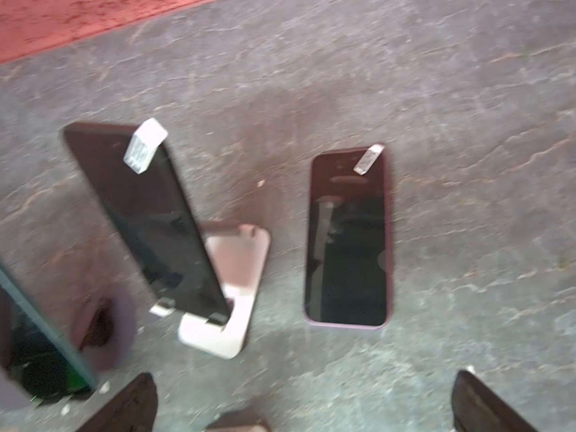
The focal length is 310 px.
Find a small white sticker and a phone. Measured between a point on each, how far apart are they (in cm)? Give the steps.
Small white sticker: pixel (149, 135), depth ≈ 14.6 cm
Phone: pixel (348, 247), depth ≈ 26.7 cm
Gap across the image ≈ 12.8 cm
Depth gap = 26.7 - 14.6 = 12.1 cm
Total distance = √(gap across the image² + depth gap²) = √(12.8² + 12.1²) = 17.6 cm
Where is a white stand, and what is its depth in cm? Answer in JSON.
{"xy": [238, 244], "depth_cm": 30.2}
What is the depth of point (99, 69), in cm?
47.7
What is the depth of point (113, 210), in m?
0.197
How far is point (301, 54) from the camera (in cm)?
36.3
